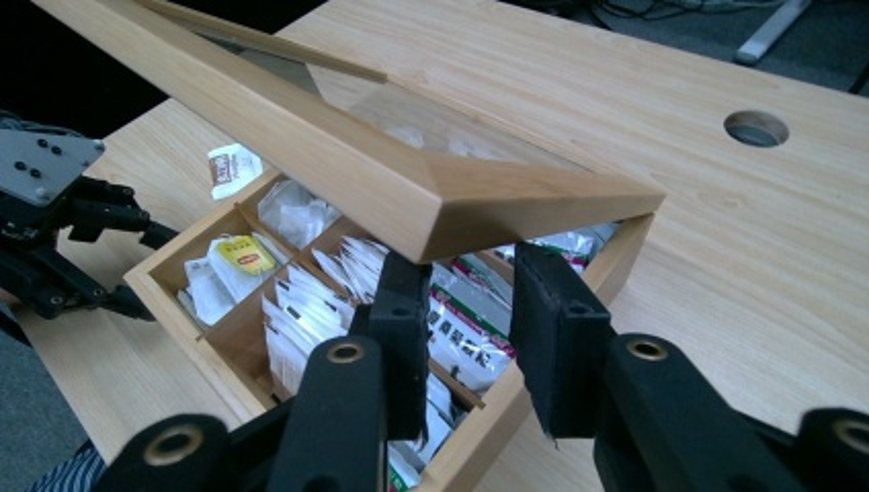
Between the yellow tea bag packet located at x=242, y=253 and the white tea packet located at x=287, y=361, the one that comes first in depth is the white tea packet.
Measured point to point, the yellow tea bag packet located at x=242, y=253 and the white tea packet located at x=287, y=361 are 84 mm apart.
